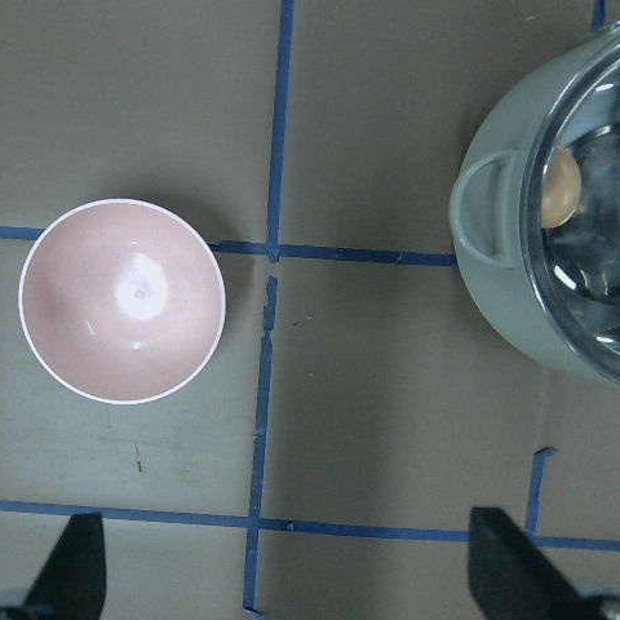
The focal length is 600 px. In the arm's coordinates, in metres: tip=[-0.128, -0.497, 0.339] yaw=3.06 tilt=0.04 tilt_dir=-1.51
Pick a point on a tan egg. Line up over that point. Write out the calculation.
Tan egg: at (563, 184)
Going straight down, the gripper lands at: (256, 350)
Offset right in the picture: about 0.210 m
Offset up in the picture: about 0.122 m
Picture right, in the arm's axes = (cos(yaw), sin(yaw)) = (cos(3.06), sin(3.06)) = (-0.997, 0.082)
Picture up, in the arm's axes = (-sin(yaw), cos(yaw)) = (-0.082, -0.997)
Move = offset right * picture right + offset up * picture up = 0.210 * (-0.997, 0.082) + 0.122 * (-0.082, -0.997) = (-0.219, -0.104) m
Goal = tip + move = (-0.128, -0.497) + (-0.219, -0.104) = (-0.347, -0.601) m
Length of the move = sqrt((-0.219)^2 + (-0.104)^2) = 0.242 m
Lined up before the move (within 0.02 m)? 0.242 >= 0.02, so no
